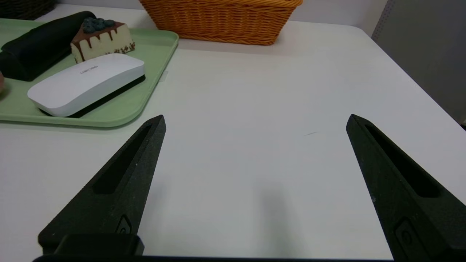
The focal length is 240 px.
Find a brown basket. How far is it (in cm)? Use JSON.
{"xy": [246, 22], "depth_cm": 40.8}
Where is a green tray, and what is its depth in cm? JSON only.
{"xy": [156, 41], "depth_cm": 42.5}
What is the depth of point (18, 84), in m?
0.299
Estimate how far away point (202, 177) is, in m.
0.219
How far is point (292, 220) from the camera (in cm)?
19.3
